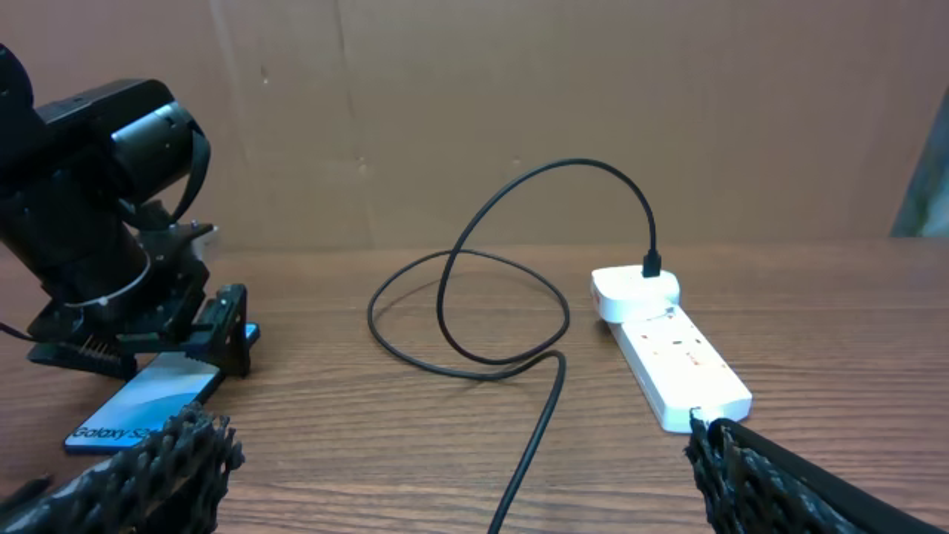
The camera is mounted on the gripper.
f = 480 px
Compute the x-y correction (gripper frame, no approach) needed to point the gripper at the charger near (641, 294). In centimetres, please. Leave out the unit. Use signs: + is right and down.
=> [+14.1, +11.8]
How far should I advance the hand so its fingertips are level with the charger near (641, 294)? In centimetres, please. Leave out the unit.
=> 28.4
